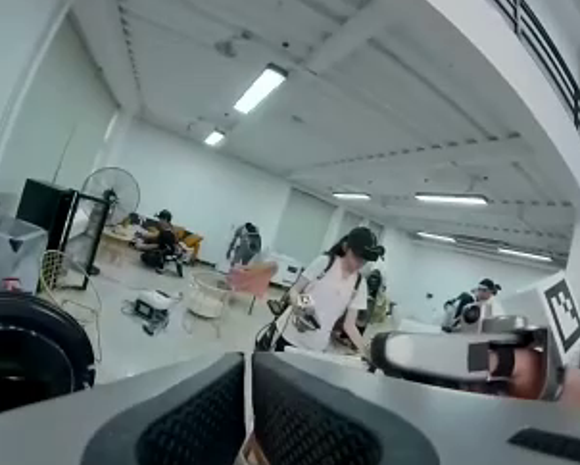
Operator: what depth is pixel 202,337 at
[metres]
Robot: 2.87
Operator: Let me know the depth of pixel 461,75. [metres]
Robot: 1.95
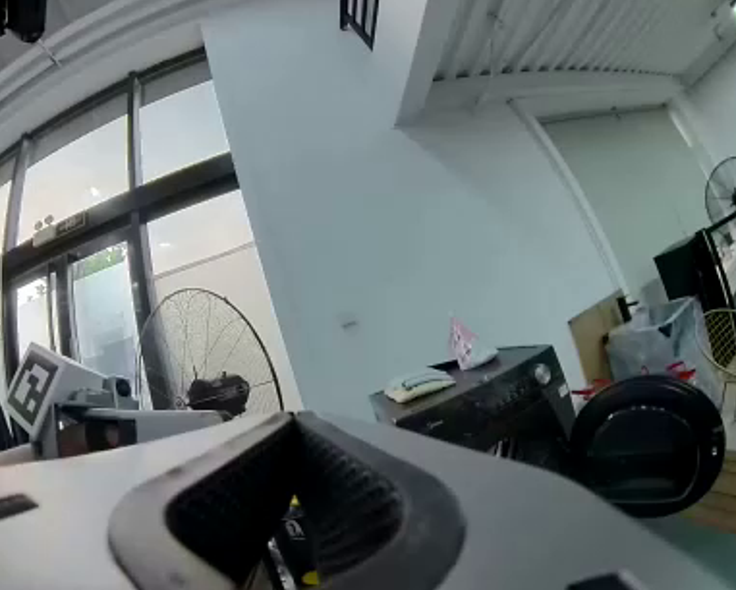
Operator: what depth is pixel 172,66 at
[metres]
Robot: 2.07
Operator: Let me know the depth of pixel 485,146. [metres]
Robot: 2.00
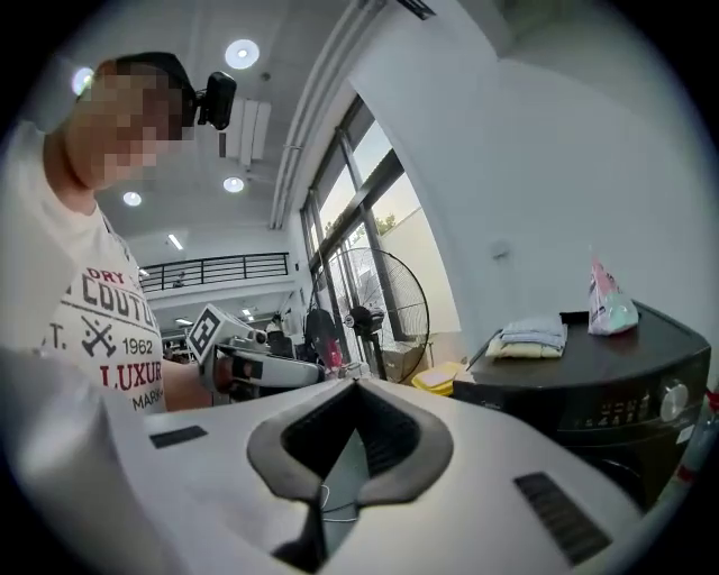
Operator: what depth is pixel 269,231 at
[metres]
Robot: 4.28
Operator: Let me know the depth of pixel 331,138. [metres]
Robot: 2.58
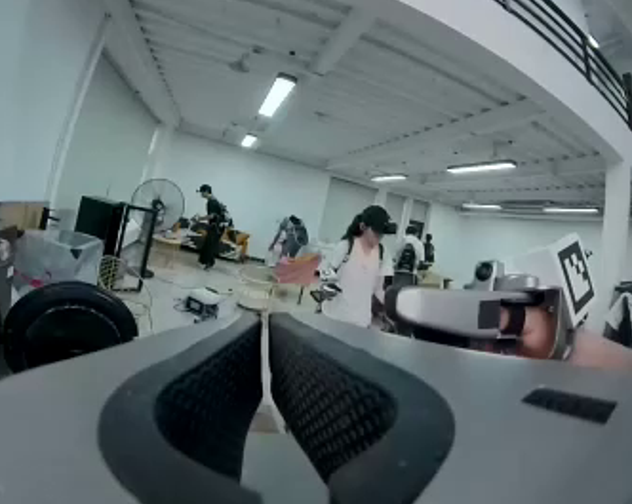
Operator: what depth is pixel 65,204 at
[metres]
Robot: 2.26
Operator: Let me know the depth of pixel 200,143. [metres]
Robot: 5.62
